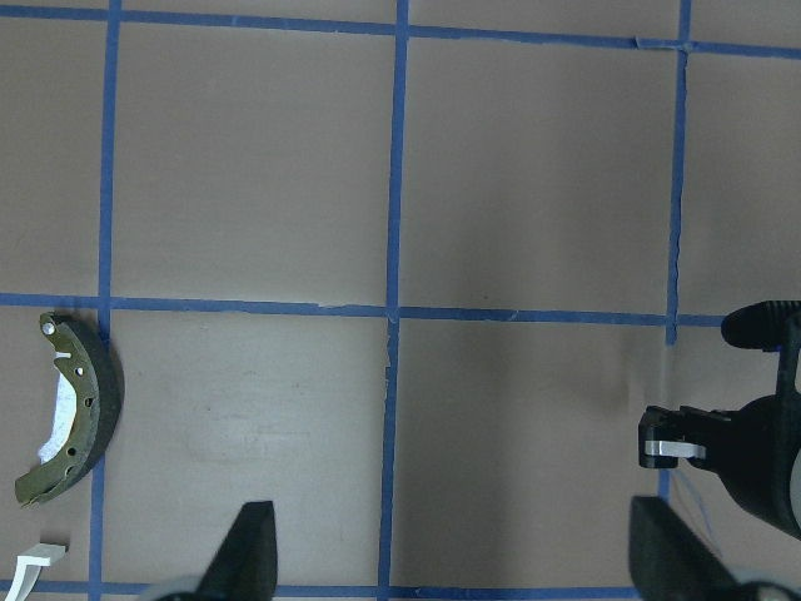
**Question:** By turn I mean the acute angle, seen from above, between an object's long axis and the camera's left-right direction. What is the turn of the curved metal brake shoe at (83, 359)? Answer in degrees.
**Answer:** 81

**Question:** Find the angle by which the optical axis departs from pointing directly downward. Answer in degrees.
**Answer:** 2

